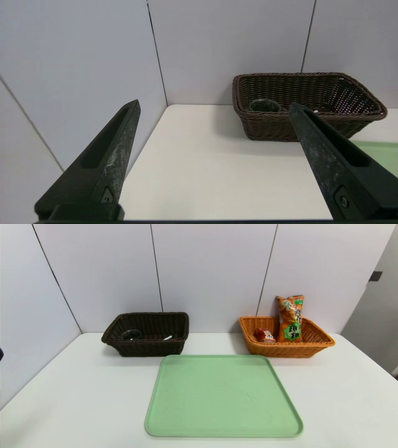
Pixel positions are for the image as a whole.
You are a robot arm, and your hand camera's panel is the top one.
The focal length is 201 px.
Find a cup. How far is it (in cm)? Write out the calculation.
Location: (264, 105)
Opposite edges: (248, 105), (279, 105)
Apparent size = 279 - 248 = 31 px
Actual size ≈ 7.6 cm
Depth = focal length · actual size / apparent size = 201 · 7.6 / 31 = 49.3 cm
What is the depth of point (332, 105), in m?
0.533
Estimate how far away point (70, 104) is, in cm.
28.9
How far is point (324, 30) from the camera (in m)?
0.476
